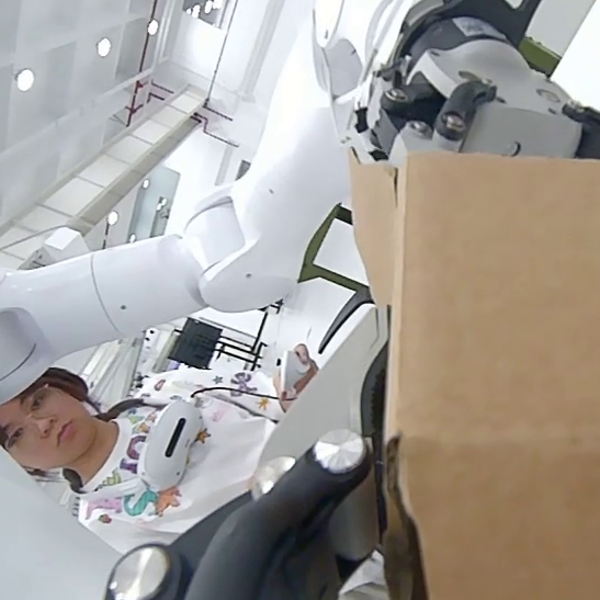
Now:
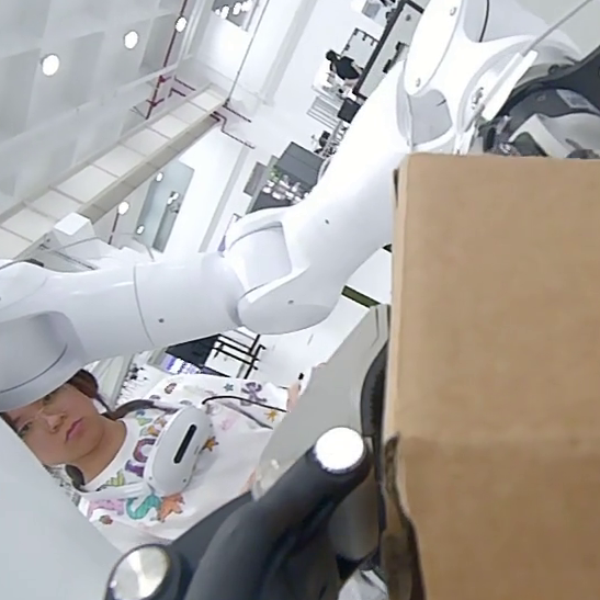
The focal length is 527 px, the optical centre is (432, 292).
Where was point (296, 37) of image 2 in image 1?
[270, 30]
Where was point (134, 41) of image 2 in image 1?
[107, 48]
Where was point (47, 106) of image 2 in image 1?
[26, 122]
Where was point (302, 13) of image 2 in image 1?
[274, 5]
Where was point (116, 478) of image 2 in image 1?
[112, 477]
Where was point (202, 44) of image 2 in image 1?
[176, 45]
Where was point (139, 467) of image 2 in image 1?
[133, 464]
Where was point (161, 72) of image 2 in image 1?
[138, 78]
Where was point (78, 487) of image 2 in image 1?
[76, 489]
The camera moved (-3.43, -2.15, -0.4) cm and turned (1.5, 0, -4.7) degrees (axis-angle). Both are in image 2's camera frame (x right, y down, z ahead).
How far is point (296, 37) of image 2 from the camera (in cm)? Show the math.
Same point in image 1: (270, 30)
Lens distortion: small
With the camera's turn undone = (270, 30) rotated by (-1.5, 0, 4.7) degrees = (293, 35)
Disparity in x = 293 - 296 = -3 px, too small to triangulate
Depth ≈ 569.5 cm
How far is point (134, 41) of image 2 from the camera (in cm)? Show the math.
Same point in image 1: (107, 48)
Lens distortion: too large to triangulate
Depth ≈ 571.8 cm
